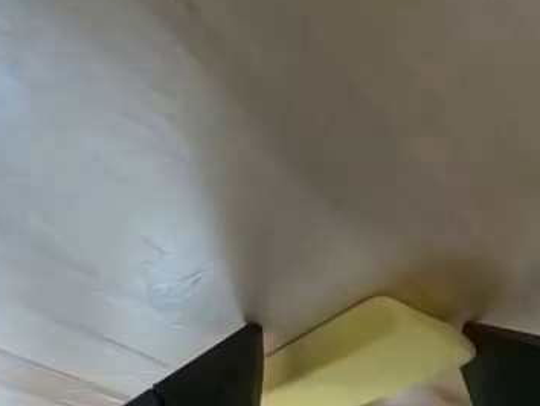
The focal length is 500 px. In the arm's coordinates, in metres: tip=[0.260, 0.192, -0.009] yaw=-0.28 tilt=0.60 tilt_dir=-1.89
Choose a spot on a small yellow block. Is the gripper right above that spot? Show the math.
Small yellow block: at (362, 357)
Going straight down, the gripper lands at: (369, 346)
Error right in the image ≈ -0.002 m
Error up in the image ≈ 0.000 m
Image right, in the arm's axes = (cos(yaw), sin(yaw)) = (cos(-0.28), sin(-0.28)) = (0.961, -0.276)
Image up, in the arm's axes = (-sin(yaw), cos(yaw)) = (0.276, 0.961)
Move = error right × image right + error up × image up = -0.002 × (0.961, -0.276) + 0.000 × (0.276, 0.961) = (-0.002, 0.001) m
New position = tip + move = (0.260, 0.192) + (-0.002, 0.001) = (0.258, 0.193) m
Length of the move = √((-0.002)² + 0.001²) = 0.002 m
Lined up (within 0.02 m)? 0.002 < 0.02, so yes
